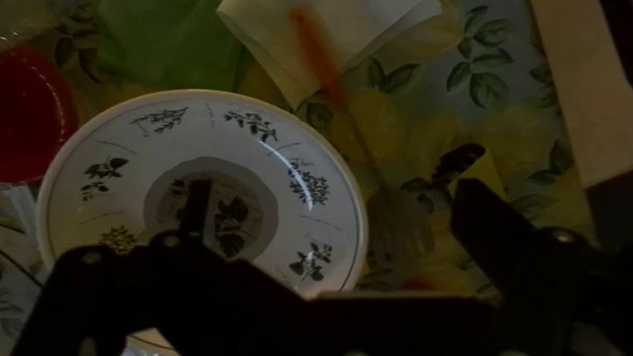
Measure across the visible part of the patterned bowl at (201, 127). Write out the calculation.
Physical span ~ 29.1 cm
Edges: (47, 171), (363, 204)
Span in the image = sqrt((363 - 47)**2 + (204 - 171)**2) = 318 px
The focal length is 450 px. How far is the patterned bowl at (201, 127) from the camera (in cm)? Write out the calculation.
Depth = focal length * physical span / span in the image = 450 * 29.1 / 318 = 41.2 cm
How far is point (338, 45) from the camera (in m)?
0.417
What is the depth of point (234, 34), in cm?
41.8
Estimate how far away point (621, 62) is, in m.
0.423
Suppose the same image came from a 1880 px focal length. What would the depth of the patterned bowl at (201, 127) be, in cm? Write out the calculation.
Depth = focal length * physical span / span in the image = 1880 * 29.1 / 318 = 172.0 cm
